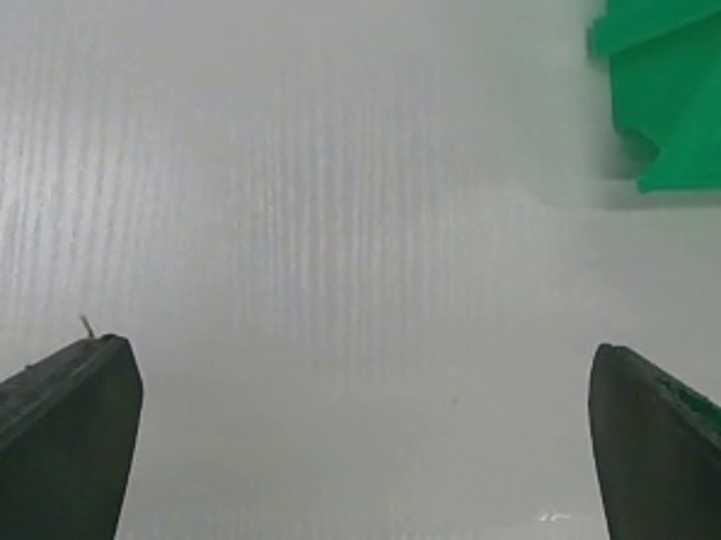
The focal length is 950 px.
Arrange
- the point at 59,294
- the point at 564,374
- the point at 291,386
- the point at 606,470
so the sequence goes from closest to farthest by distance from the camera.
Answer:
the point at 606,470, the point at 59,294, the point at 291,386, the point at 564,374

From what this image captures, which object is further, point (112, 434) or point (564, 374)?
point (564, 374)

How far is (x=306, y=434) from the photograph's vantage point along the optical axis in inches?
11.34

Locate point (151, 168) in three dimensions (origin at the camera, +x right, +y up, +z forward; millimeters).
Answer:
(-60, 29, 274)

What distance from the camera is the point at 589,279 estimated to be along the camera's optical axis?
328mm

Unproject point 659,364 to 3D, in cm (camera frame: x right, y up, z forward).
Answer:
(10.8, -3.4, 33.8)

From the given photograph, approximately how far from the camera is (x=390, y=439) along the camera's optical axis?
0.30 metres

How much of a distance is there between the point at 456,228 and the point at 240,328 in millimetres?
78

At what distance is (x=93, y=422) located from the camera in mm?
128

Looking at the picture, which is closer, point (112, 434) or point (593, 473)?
point (112, 434)

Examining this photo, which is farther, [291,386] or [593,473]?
[593,473]

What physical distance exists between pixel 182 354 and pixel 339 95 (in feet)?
0.31

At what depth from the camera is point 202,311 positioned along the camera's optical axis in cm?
27.8

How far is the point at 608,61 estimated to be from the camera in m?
0.33

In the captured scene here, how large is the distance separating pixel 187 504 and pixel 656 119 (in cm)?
18.9

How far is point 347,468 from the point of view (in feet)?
0.96

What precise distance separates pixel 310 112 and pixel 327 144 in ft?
0.04

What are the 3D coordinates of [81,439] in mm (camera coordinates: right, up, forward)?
(-36, -22, 124)

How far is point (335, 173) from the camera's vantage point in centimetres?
29.5

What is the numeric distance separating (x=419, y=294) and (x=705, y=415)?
197 mm

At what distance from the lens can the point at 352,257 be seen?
0.30m

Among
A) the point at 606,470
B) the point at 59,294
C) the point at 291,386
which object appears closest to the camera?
the point at 606,470

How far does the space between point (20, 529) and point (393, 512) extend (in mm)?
204
